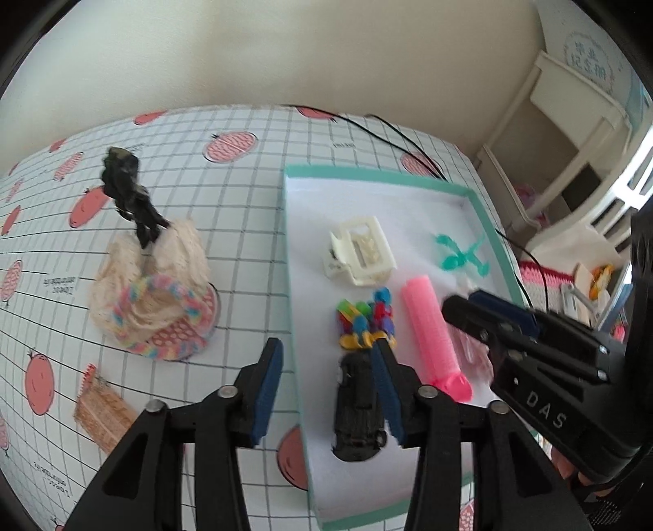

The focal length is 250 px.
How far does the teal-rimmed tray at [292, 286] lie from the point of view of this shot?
The depth at the teal-rimmed tray at [292, 286] is 199 millimeters.

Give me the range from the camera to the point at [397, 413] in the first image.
In camera coordinates, the point at [397, 413] in the first image has a depth of 69 millimeters.

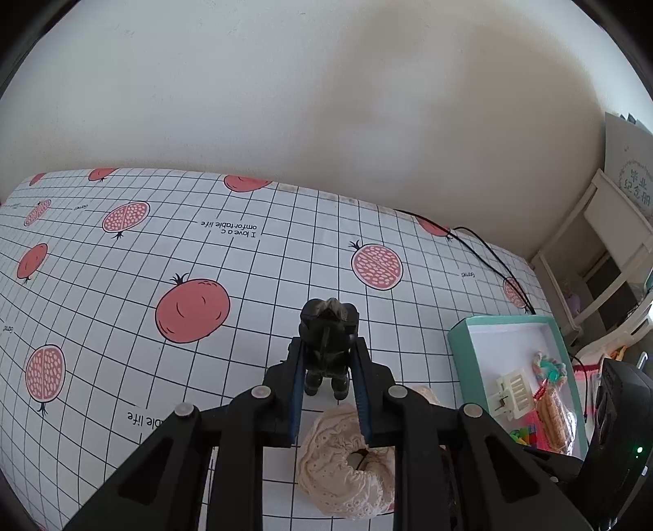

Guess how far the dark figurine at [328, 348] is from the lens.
Measured from the camera, the dark figurine at [328, 348] is 103 millimeters away.

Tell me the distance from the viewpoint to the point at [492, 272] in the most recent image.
The point at [492, 272] in the most recent image appears at a camera distance of 330 millimeters.

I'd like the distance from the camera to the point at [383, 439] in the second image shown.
In camera coordinates, the point at [383, 439] in the second image shown has a depth of 60 millimeters.

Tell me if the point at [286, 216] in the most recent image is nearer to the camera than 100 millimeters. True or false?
false

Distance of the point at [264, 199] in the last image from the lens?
From where the picture was taken, the point at [264, 199] in the last image is about 301 millimeters away.

